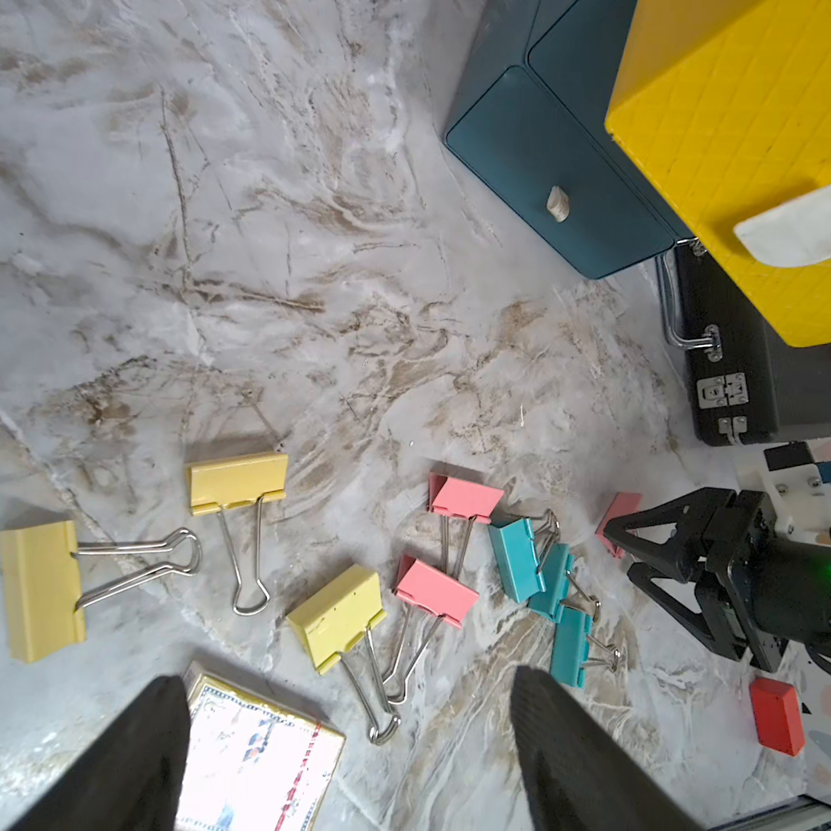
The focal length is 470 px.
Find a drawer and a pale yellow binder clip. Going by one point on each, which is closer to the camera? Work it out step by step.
Drawer: pixel (519, 140), depth ≈ 33.1 cm
Pale yellow binder clip: pixel (246, 480), depth ≈ 24.2 cm
Comparison: 24.2 < 33.1
Closer to the camera: pale yellow binder clip
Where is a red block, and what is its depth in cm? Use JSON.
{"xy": [777, 711], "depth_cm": 47.2}
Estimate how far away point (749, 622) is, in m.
0.287
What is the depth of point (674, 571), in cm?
30.8
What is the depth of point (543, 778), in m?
0.081
